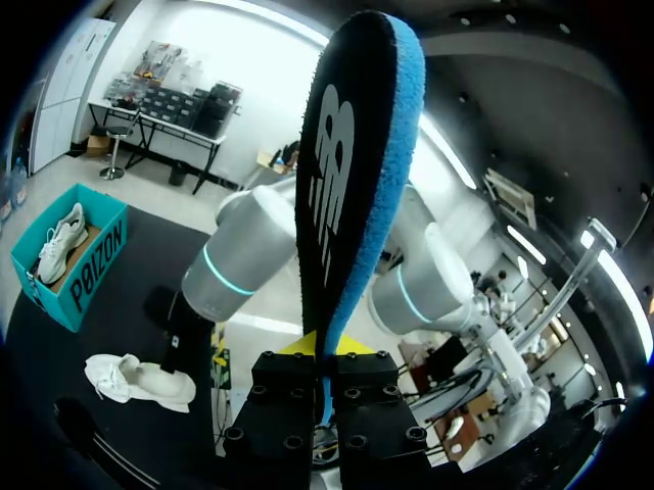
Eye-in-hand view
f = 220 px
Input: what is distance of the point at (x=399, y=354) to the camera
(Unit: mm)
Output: Close to 2225 millimetres.
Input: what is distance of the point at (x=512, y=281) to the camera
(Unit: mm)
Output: Close to 5176 millimetres.
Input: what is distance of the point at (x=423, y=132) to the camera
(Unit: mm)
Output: Close to 3083 millimetres.
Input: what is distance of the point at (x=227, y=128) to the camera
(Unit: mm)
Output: Close to 2282 millimetres.
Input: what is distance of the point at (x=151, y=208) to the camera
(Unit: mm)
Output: Close to 1647 millimetres.
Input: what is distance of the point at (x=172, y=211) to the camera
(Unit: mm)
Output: Close to 1828 millimetres.
